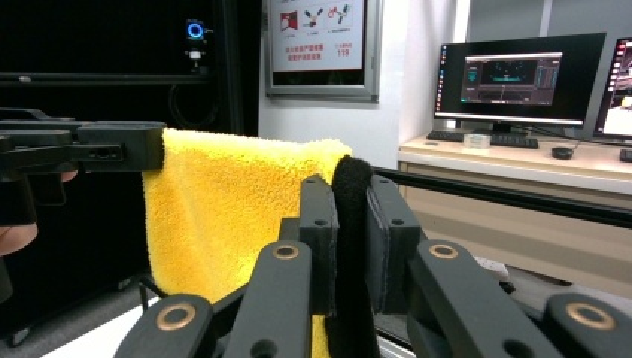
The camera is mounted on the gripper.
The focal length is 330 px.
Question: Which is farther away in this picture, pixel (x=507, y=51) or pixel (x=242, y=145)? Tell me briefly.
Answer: Pixel (x=507, y=51), I'd say.

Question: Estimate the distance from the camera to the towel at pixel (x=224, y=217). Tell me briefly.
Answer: It's about 0.17 metres away.

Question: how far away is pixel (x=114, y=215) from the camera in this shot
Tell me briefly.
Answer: About 1.46 metres from the camera.

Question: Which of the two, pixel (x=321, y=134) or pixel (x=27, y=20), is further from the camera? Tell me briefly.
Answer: It would be pixel (x=321, y=134).

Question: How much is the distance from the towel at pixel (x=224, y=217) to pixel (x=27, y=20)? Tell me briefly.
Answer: Looks like 1.27 metres.

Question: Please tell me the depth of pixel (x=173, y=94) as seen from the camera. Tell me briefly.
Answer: About 1.40 metres from the camera.

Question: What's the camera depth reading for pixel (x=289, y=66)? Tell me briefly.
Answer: 1.58 metres from the camera.

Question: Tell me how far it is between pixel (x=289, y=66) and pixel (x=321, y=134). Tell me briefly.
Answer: Roughly 0.37 metres.

